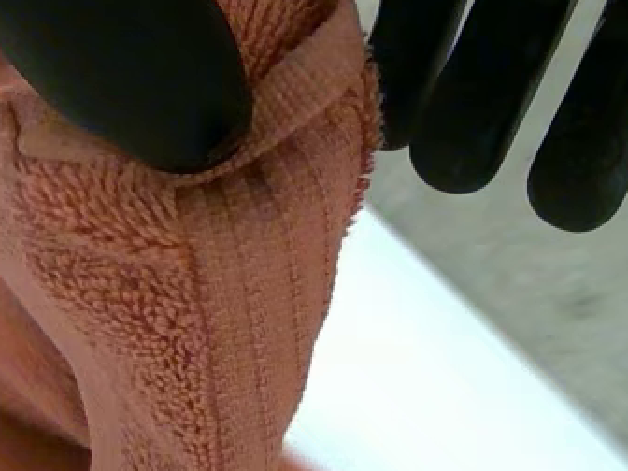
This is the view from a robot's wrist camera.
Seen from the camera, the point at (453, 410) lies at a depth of 51.4 cm.
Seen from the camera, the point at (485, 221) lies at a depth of 66.9 cm.
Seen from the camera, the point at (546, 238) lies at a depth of 63.9 cm.
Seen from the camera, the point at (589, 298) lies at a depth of 62.5 cm.
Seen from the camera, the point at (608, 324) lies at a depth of 61.8 cm.
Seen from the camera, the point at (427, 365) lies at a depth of 54.4 cm.
